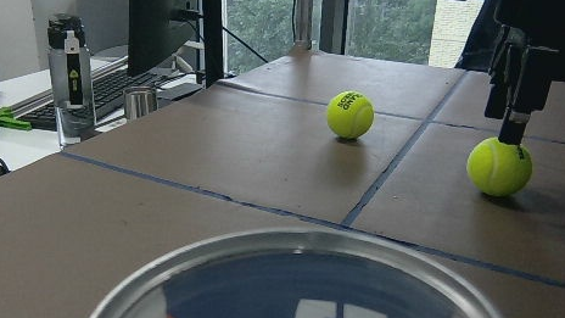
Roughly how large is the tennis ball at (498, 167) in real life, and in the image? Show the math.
Real size ≈ 5.7 cm
Edge pixels: (490, 194), (506, 144)
Size in pixels = sqrt((506 - 490)^2 + (194 - 144)^2) = 52 px
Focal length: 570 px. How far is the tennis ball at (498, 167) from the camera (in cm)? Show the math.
Depth = focal length * real size / size in pixels = 570 * 5.7 / 52 = 62.5 cm
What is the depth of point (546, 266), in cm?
51.8
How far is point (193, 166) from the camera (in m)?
0.72
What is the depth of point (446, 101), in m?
1.01
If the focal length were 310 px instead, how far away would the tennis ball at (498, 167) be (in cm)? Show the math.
Depth = focal length * real size / size in pixels = 310 * 5.7 / 52 = 34.0 cm
